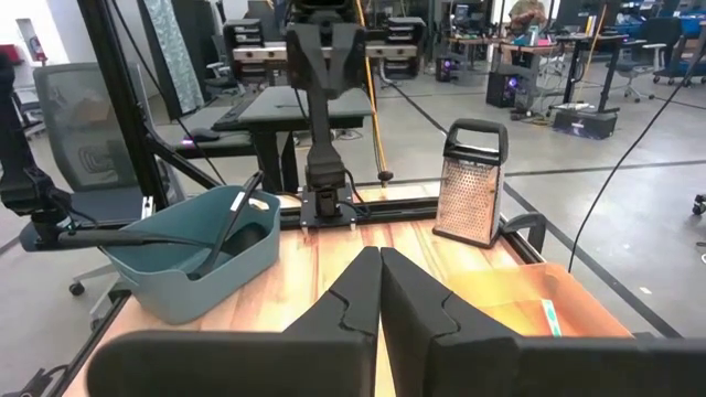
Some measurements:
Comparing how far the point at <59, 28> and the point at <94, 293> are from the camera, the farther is the point at <59, 28>.
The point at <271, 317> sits 57 cm from the camera.
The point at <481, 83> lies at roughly 644 cm from the camera.
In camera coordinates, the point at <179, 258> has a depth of 67 cm.
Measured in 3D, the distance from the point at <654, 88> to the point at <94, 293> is 730 cm.
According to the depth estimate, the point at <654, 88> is 539 cm from the camera.
